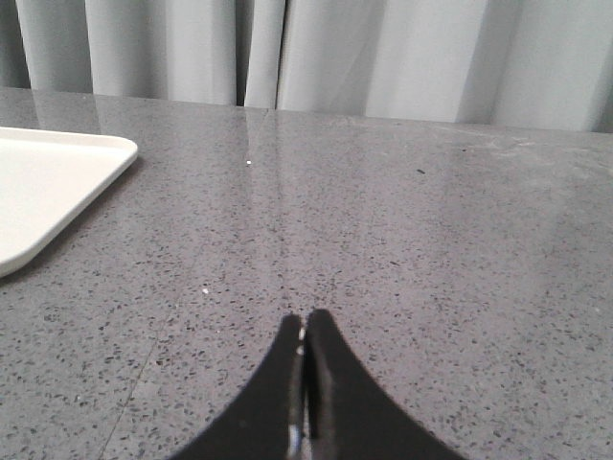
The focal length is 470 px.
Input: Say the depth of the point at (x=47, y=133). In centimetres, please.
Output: Looks like 43cm.
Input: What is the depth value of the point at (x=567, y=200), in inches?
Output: Approximately 16in.
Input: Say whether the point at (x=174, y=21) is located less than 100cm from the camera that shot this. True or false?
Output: True
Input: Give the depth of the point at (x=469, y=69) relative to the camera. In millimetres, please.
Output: About 588mm.
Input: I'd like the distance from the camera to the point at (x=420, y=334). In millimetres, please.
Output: Looks like 240mm.
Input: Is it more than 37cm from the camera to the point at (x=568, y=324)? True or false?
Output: False
